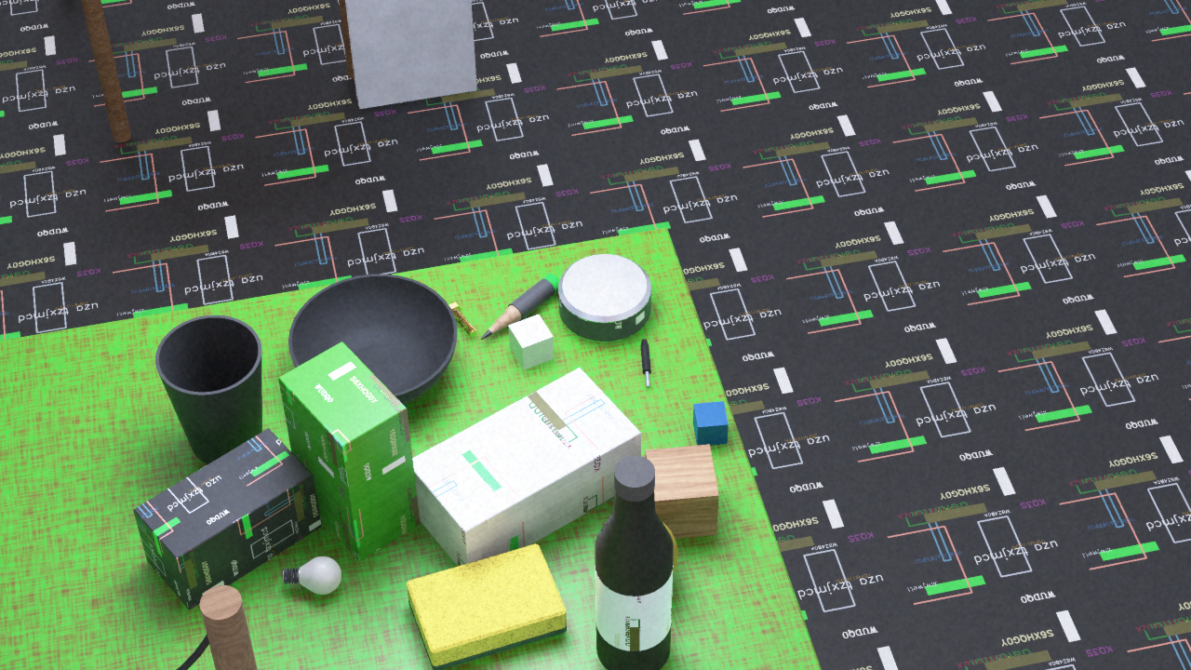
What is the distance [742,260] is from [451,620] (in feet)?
5.030

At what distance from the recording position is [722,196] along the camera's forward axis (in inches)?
130.80

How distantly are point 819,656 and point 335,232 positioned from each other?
1003 mm

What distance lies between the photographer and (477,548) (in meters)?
1.815

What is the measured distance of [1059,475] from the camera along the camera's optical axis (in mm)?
2966

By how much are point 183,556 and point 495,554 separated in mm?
255

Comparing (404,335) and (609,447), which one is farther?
(404,335)

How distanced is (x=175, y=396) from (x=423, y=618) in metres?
0.284

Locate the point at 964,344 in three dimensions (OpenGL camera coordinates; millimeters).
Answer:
(521, -14, -3122)

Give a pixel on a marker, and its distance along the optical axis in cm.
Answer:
(526, 303), 202.1 cm

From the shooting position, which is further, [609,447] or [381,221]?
[381,221]

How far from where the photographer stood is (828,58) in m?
3.528

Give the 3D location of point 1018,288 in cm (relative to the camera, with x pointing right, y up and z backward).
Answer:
(61.0, 6.6, -319.2)

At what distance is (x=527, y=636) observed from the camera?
1786 millimetres

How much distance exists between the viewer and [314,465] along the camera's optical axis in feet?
5.974

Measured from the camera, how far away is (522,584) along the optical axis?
5.902 ft

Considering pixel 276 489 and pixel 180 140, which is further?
pixel 180 140

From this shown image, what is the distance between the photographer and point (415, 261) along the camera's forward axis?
3.240m

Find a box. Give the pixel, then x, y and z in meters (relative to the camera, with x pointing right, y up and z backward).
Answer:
[524, 470], at (-0.059, -0.112, -1.828)
